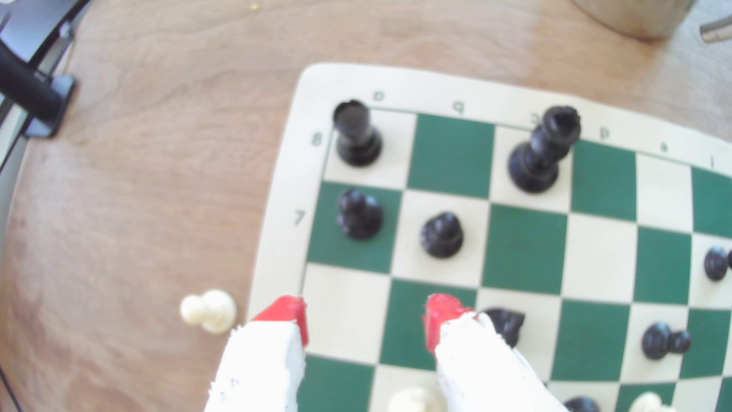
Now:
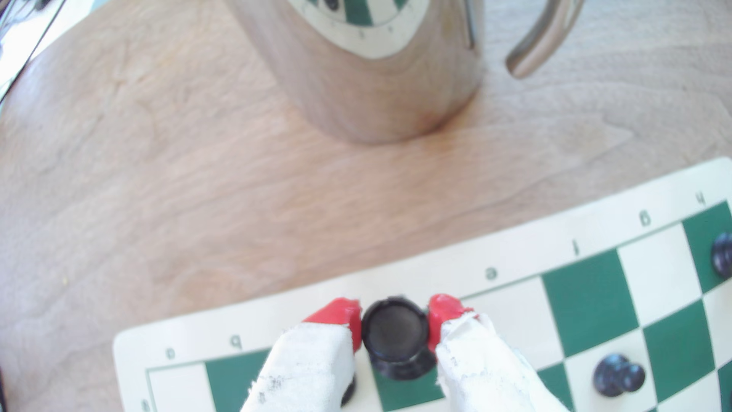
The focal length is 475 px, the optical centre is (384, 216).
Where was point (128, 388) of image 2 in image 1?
[302, 116]
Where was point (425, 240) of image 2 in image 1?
[628, 102]
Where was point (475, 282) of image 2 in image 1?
[653, 146]
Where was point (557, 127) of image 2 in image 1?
[713, 86]
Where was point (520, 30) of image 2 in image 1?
[701, 18]
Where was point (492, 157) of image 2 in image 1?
[675, 78]
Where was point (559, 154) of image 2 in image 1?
[712, 102]
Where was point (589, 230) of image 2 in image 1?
[721, 157]
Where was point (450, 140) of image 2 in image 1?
[653, 52]
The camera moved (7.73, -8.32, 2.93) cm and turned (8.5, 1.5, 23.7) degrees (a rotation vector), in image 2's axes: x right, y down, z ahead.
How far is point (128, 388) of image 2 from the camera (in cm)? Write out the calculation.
In image 1: (302, 116)
Lens distortion: too large to triangulate
Depth by eye ≈ 19.1 cm
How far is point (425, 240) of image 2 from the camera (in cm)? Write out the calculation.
In image 1: (628, 102)
Lens distortion: too large to triangulate
Depth by eye ≈ 19.3 cm
